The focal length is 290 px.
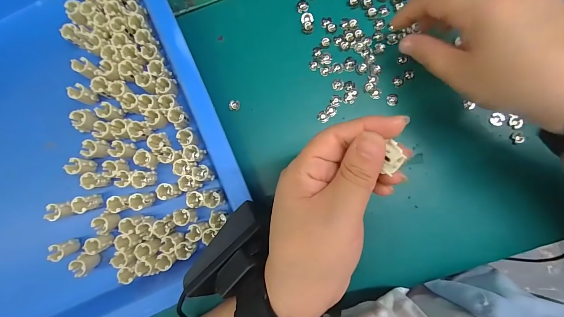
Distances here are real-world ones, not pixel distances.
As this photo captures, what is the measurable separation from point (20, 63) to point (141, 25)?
0.955 ft

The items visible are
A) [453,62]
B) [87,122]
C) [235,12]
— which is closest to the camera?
[453,62]

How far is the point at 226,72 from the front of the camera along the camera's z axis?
27.1cm

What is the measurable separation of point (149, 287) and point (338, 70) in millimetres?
251

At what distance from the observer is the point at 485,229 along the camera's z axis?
263 mm

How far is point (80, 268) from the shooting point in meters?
0.240

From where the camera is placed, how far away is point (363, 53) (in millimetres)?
261

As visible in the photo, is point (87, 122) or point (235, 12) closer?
point (87, 122)

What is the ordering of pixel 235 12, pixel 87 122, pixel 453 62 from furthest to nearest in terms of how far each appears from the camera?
1. pixel 235 12
2. pixel 87 122
3. pixel 453 62

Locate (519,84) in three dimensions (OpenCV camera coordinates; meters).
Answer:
(0.138, -0.043, 0.166)

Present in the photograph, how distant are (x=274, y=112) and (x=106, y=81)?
5.89 inches

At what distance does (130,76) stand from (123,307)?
196mm

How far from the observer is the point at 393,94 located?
0.259 m

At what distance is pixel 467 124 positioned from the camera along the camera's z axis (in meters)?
0.260

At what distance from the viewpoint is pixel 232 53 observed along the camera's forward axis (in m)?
0.273

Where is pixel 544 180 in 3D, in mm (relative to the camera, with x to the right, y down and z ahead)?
(224, 18, 244)

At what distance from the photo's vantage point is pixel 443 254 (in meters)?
0.268

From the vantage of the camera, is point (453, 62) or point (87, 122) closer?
point (453, 62)

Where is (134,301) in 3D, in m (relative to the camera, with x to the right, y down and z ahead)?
(-0.123, 0.119, 0.237)

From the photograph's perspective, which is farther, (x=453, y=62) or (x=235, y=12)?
(x=235, y=12)

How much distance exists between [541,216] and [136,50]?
38.2 cm

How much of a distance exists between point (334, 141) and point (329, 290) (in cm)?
8.5

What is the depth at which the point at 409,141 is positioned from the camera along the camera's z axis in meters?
0.267
